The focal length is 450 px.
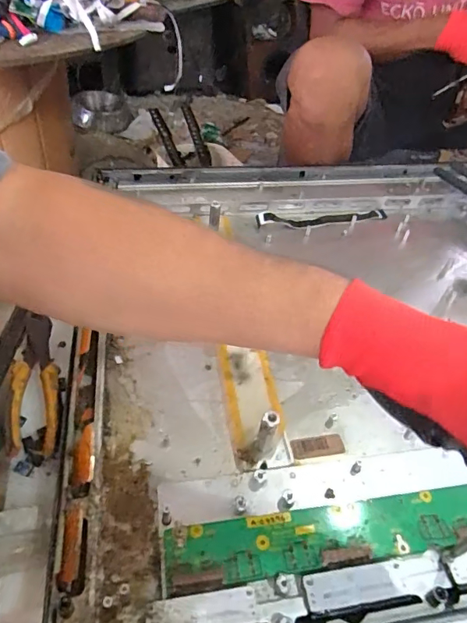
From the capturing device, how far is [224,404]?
1.555 feet

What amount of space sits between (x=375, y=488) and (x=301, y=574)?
0.332 ft

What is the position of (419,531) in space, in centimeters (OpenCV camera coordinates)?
(15.0, 17.4, 40.8)

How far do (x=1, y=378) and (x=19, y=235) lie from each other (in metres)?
0.26

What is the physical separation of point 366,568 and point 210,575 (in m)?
0.12

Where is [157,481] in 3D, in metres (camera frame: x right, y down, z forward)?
(-0.066, 0.143, 0.420)

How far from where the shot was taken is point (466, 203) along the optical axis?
74.6 centimetres

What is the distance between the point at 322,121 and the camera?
0.68 m

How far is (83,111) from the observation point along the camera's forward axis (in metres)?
1.35

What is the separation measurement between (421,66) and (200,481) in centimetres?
83.9

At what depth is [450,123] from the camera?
92.6 centimetres

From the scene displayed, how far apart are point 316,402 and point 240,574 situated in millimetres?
173

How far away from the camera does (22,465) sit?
17.01 inches

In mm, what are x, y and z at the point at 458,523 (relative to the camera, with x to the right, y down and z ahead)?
(185, 170, 413)

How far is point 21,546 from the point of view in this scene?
398 mm

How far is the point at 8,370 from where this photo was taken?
0.47m

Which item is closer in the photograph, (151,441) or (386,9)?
(151,441)

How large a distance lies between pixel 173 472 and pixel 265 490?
0.267 ft

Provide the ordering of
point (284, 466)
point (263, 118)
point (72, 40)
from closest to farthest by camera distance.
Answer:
point (284, 466) → point (72, 40) → point (263, 118)

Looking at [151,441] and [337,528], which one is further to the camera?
[151,441]

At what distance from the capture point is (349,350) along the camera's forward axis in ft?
0.90

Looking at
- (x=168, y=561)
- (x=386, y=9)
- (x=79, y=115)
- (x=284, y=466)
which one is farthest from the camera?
(x=79, y=115)

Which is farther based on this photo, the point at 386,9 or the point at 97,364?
the point at 386,9
